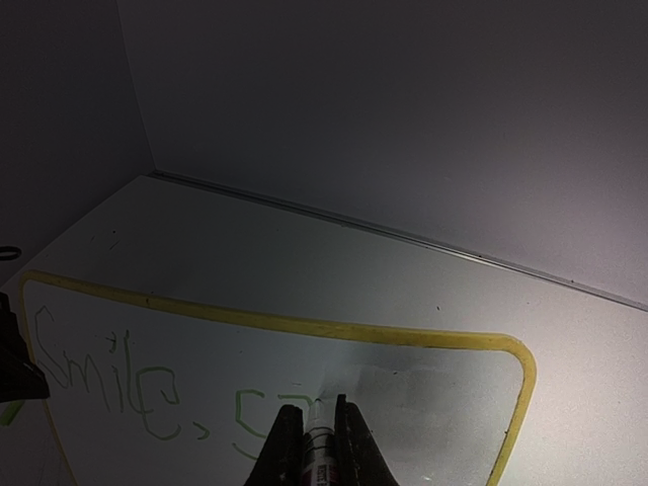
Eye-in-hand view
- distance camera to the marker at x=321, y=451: 72 millimeters
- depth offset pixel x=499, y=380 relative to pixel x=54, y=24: -268 millimeters
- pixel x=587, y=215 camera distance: 359 millimeters
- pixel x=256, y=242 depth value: 497 millimeters
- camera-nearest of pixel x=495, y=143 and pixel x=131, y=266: pixel x=495, y=143
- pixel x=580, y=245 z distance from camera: 385 millimeters
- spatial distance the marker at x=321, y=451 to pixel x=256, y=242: 437 millimeters
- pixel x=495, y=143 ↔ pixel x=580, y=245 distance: 191 millimeters
